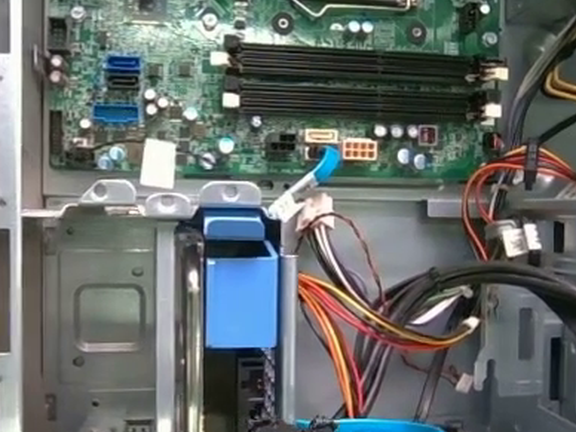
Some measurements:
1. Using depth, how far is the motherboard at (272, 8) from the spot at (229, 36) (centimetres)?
approximately 3.8 cm
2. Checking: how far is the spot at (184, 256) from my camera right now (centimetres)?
approximately 17.3 cm
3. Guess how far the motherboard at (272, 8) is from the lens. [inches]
approximately 12.4 in
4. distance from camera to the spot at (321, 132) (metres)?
approximately 0.317 m
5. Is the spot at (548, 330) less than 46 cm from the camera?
yes
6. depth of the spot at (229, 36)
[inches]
approximately 11.5 in
